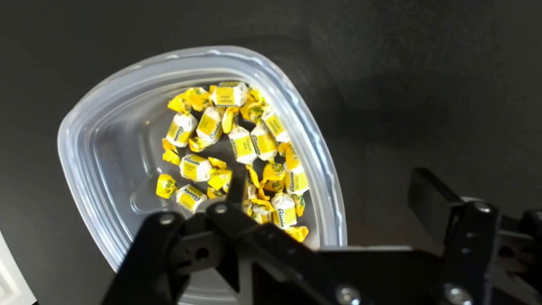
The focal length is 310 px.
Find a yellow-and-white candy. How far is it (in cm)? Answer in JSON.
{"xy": [228, 95], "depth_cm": 20.5}
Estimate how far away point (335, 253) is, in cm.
9.5
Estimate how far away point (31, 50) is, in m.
0.275
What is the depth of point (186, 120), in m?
0.222
